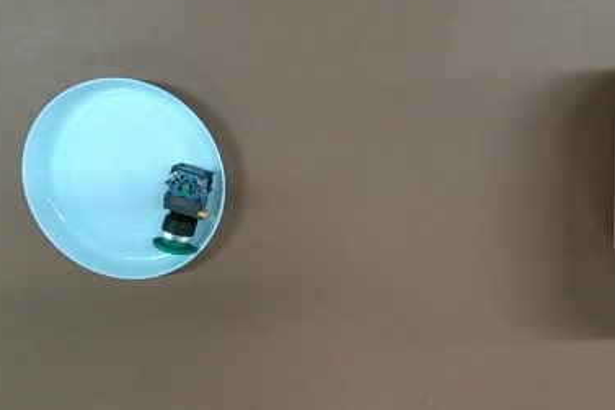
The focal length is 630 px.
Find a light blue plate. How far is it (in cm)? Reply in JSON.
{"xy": [103, 144], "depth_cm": 57.9}
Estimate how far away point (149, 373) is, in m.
0.63
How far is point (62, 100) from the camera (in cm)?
55.9
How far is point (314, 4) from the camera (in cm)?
55.0
